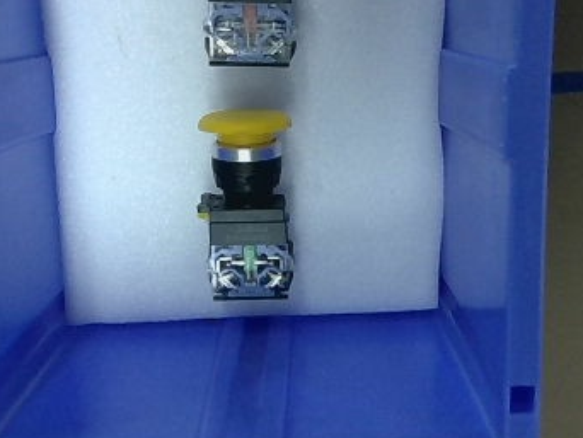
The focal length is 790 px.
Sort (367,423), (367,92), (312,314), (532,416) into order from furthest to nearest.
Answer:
(312,314)
(367,92)
(367,423)
(532,416)

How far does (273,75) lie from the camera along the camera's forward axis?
0.34m

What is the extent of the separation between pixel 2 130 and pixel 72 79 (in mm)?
60

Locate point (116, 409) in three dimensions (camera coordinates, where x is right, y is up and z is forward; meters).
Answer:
(-0.065, -0.071, 0.302)

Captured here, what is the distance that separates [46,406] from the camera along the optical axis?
30.6cm

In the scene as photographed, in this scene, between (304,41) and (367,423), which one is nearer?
(367,423)

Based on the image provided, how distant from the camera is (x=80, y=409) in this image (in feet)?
0.99

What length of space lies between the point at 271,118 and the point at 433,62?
0.08m

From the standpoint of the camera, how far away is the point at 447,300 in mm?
348

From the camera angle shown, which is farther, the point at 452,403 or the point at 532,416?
the point at 452,403

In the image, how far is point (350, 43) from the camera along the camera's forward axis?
0.34 meters

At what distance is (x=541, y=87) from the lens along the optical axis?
23.7 centimetres

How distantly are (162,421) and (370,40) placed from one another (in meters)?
0.18

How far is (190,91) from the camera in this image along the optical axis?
1.133 feet

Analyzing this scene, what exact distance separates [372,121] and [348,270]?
69 millimetres

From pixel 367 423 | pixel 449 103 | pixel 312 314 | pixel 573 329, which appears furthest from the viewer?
pixel 573 329

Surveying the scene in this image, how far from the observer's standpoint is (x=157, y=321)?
0.37 metres

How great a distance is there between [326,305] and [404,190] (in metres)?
0.07

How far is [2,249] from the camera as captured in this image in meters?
0.30

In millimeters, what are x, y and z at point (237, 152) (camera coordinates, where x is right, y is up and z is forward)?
(-22, 27, 320)

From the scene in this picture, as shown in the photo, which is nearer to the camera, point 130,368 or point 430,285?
point 130,368

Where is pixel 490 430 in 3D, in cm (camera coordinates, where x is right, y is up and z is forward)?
(7.0, -7.4, 27.7)

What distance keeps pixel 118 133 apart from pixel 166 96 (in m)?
0.03
